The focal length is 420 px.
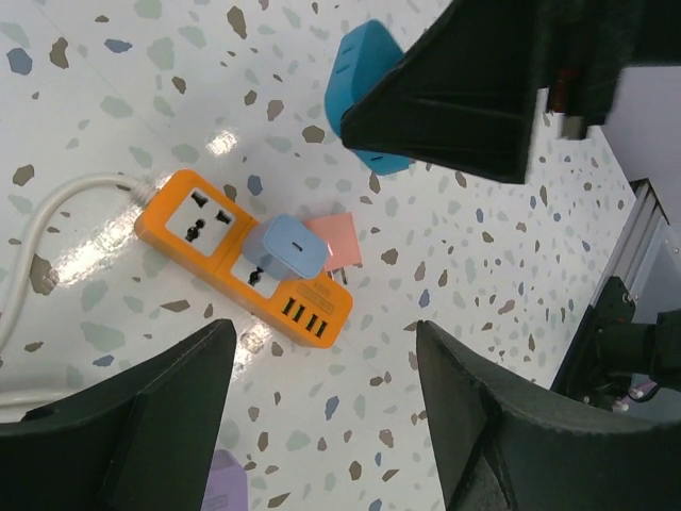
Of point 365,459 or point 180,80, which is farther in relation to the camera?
point 365,459

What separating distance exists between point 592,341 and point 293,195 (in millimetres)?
436

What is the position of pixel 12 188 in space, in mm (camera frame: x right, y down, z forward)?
(-195, -41, 239)

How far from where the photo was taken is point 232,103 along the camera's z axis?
31.3 centimetres

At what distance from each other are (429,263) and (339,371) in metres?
0.139

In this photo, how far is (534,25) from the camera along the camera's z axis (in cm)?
12.6

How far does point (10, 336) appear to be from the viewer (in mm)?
234

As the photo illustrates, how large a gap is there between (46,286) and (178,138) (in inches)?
4.98

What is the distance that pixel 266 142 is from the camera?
1.069 feet

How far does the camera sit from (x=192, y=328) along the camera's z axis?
28.7 cm

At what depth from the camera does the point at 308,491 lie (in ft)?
1.064

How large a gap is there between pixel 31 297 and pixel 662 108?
29.39 inches

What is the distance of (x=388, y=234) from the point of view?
38.4cm

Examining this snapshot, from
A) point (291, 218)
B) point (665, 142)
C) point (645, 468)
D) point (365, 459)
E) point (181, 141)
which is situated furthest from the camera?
point (665, 142)

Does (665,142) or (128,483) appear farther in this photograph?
(665,142)

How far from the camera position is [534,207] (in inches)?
19.96

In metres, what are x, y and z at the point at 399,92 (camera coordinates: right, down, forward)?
(0.020, -0.064, 0.160)

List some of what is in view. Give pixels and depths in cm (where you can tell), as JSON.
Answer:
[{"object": "light-blue plug", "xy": [288, 245], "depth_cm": 25.1}, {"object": "pink plug", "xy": [332, 240]}, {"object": "white cable", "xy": [53, 208]}]
